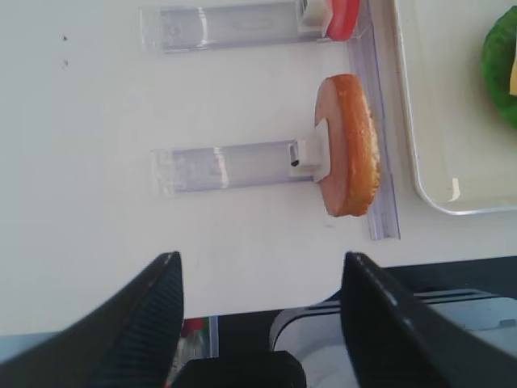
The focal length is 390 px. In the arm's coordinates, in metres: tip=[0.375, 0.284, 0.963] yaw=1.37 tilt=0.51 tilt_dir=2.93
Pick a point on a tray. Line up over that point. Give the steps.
Tray: at (462, 145)
Going straight down, the gripper lands at: (256, 245)
Offset right in the picture ≈ 0.167 m
Offset up in the picture ≈ 0.081 m
Picture right, in the arm's axes = (cos(yaw), sin(yaw)) = (cos(1.37), sin(1.37)) = (0.199, 0.980)
Picture up, in the arm's axes = (-sin(yaw), cos(yaw)) = (-0.980, 0.199)
Move = offset right × picture right + offset up × picture up = 0.167 × (0.199, 0.980) + 0.081 × (-0.980, 0.199) = (-0.046, 0.180) m
Goal = tip + move = (0.375, 0.284) + (-0.046, 0.180) = (0.329, 0.464) m
Distance to move = √((-0.046)² + 0.180²) = 0.186 m
Lined up before moving (within 0.02 m)? 0.186 ≥ 0.02, so no
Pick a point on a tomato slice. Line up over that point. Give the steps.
Tomato slice: at (340, 26)
Going straight down, the gripper lands at: (256, 245)
Offset right in the picture ≈ 0.059 m
Offset up in the picture ≈ 0.155 m
Picture right, in the arm's axes = (cos(yaw), sin(yaw)) = (cos(1.37), sin(1.37)) = (0.199, 0.980)
Picture up, in the arm's axes = (-sin(yaw), cos(yaw)) = (-0.980, 0.199)
Move = offset right × picture right + offset up × picture up = 0.059 × (0.199, 0.980) + 0.155 × (-0.980, 0.199) = (-0.140, 0.089) m
Goal = tip + move = (0.375, 0.284) + (-0.140, 0.089) = (0.235, 0.373) m
Distance to move = √((-0.140)² + 0.089²) = 0.166 m
Lined up before moving (within 0.02 m)? 0.166 ≥ 0.02, so no
